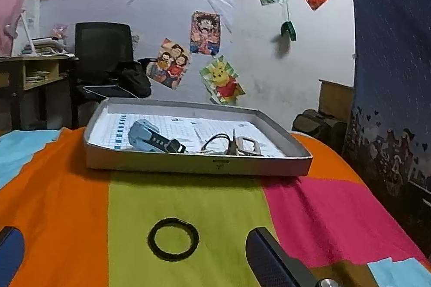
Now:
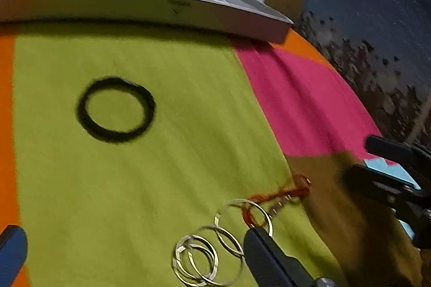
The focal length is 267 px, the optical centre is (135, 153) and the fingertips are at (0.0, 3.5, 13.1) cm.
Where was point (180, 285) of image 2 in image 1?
out of view
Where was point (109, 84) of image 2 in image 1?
[170, 222]
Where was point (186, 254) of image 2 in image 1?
out of view
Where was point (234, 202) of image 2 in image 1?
out of view
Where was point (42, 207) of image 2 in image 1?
out of view
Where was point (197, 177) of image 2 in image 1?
[220, 283]
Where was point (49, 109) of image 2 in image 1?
[130, 237]
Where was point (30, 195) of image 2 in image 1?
out of view
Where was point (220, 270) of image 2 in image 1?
out of view
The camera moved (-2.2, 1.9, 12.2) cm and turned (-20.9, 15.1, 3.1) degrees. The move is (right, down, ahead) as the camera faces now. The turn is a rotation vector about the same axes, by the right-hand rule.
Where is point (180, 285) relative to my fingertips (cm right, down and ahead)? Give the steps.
Same point in image 1: out of view, so can't triangulate
Depth: about 14.2 cm
Right of the camera: about 2.7 cm
Down from the camera: about 7.8 cm
Offset = (right, down, depth) - fingertips = (2.7, 7.8, 14.2) - (0.0, 3.5, 13.1) = (2.7, 4.3, 1.1) cm
Between the fingers? no
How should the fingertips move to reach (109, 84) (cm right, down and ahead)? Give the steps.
Same point in image 1: (170, 222)
Lens distortion: too large to triangulate
Depth: about 20.7 cm
Right of the camera = (x - centre x) * depth / focal length = (109 - 135) * 20.7 / 267 = -2.0 cm
Down from the camera = (y - centre y) * depth / focal length = (84 - 153) * 20.7 / 267 = -5.3 cm
Offset = (right, down, depth) - fingertips = (-2.0, -5.3, 20.7) - (0.0, 3.5, 13.1) = (-2.0, -8.8, 7.6) cm
Between the fingers? no
